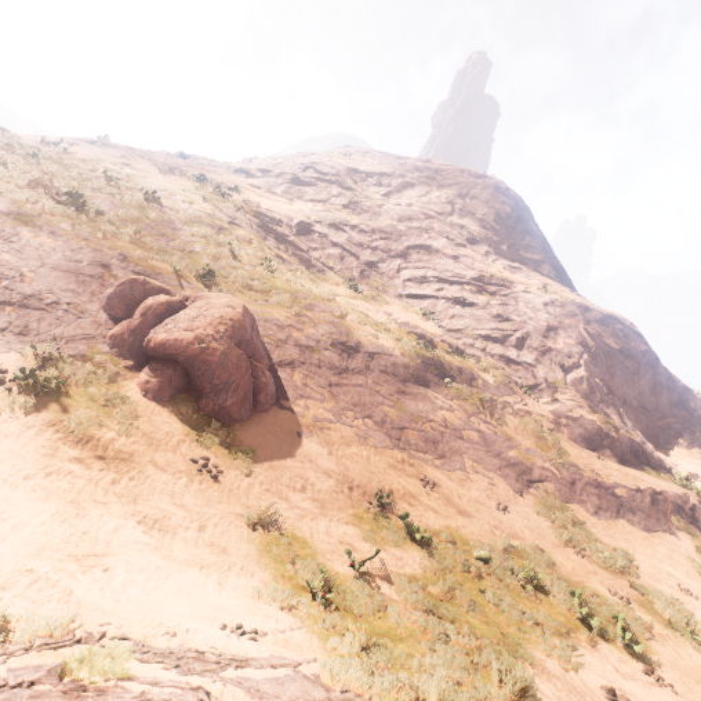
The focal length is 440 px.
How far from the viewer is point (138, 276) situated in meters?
13.4

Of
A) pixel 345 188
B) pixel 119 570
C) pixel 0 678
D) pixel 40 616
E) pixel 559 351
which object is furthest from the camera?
pixel 345 188

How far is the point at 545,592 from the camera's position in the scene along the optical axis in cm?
1065

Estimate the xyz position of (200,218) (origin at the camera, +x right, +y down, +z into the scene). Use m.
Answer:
(-7.34, -6.50, 21.11)

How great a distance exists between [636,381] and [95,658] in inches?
1357

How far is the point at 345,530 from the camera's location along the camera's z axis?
9965 mm

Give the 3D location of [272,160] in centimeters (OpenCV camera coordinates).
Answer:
(-765, -1864, 4203)

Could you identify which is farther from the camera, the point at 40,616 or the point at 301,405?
the point at 301,405

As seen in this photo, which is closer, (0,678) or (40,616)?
(0,678)

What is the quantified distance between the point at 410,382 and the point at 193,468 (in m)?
10.1

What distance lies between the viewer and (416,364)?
735 inches

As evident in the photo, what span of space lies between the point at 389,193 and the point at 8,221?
33555 millimetres

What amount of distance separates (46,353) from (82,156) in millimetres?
15795

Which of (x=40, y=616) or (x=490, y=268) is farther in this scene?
(x=490, y=268)

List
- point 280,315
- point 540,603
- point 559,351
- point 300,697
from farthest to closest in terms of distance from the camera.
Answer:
1. point 559,351
2. point 280,315
3. point 540,603
4. point 300,697

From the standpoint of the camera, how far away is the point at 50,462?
832 centimetres

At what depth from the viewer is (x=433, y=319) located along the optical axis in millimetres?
25193

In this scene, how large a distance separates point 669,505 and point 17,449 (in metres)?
22.9

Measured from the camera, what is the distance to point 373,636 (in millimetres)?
6818

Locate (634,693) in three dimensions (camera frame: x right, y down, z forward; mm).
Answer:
(4925, 5936, 8134)

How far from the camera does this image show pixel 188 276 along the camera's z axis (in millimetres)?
16300

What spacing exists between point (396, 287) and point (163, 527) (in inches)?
892

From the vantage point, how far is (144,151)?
99.0 feet
